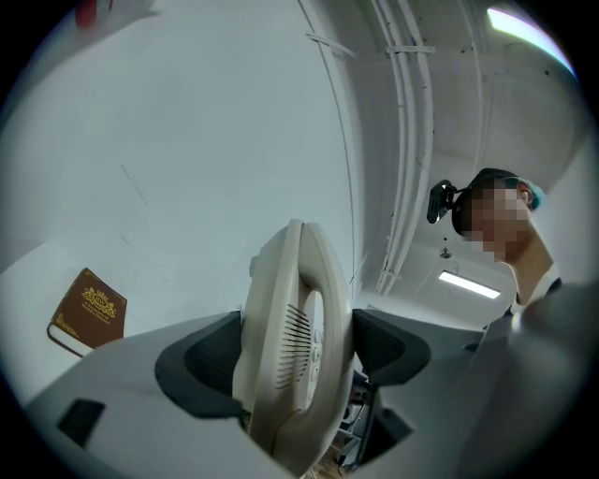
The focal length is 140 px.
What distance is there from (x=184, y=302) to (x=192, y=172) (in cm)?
42.4

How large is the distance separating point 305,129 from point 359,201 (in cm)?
100.2

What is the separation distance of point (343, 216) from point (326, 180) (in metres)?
0.42

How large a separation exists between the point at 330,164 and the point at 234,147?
0.62 metres

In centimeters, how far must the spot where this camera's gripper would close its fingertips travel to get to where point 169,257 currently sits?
44.8

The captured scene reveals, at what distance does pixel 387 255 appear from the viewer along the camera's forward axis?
2.05m

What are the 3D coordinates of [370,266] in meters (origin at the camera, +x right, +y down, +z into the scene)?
(1.600, 0.565, 2.918)

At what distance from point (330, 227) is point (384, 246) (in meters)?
2.27

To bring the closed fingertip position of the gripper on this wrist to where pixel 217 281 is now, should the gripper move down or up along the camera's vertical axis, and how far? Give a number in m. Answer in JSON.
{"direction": "down", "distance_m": 0.096}

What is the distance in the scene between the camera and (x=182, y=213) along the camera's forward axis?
1.103 ft

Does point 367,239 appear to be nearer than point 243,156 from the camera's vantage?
No

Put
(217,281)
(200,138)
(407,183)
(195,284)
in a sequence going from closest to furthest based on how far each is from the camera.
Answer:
1. (200,138)
2. (195,284)
3. (217,281)
4. (407,183)

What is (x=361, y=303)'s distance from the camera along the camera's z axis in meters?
2.84

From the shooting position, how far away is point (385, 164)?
6.028 ft

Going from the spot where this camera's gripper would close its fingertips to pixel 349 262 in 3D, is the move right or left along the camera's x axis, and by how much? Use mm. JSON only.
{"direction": "right", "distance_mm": 607}

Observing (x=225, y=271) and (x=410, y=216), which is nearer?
(x=225, y=271)

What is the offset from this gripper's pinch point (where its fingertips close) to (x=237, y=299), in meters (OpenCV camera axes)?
(-0.271, 0.203, 0.449)

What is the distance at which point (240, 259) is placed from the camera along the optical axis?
52.7cm

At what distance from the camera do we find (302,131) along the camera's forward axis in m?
0.58

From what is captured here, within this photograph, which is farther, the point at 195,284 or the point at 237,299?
the point at 237,299

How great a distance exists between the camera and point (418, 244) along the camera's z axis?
2229mm

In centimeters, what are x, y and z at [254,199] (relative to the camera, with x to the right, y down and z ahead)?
(-16.5, -15.5, 50.7)

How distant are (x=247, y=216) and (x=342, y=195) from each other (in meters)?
0.79

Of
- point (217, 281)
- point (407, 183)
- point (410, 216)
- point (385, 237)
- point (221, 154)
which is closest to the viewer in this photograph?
point (221, 154)

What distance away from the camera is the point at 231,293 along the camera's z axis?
532mm

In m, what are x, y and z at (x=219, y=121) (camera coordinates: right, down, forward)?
(-0.241, -0.368, 0.323)

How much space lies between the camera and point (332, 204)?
3.156 ft
